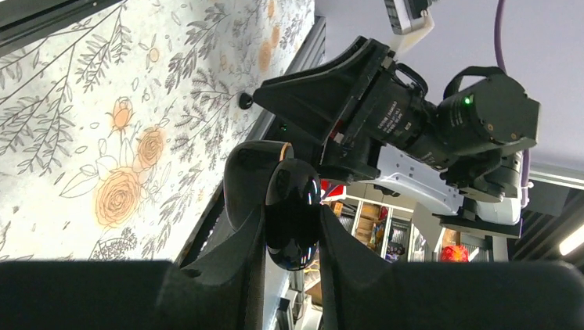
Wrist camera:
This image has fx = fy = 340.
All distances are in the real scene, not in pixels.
Query: How far is pixel (369,229) to pixel (85,188)?
Result: 403.3 centimeters
Query: what is distance of pixel (329,96) to the camera
Result: 30.0 centimeters
Query: What's the depth to pixel (85,188)?
Result: 19.5 centimeters
Query: Ranking pixel (174,25) and pixel (369,229) by distance from the camera, which comes out farther?
Result: Pixel (369,229)
Query: Is the distance from the camera to pixel (372,202) greater than the distance to pixel (513,115)?
Result: Yes
Query: Less than 7.8 centimeters from the camera: is that where pixel (35,16) is?
Result: No
Query: In the actual world, pixel (174,25) is how far from pixel (372,202)?
Result: 402.6 centimeters
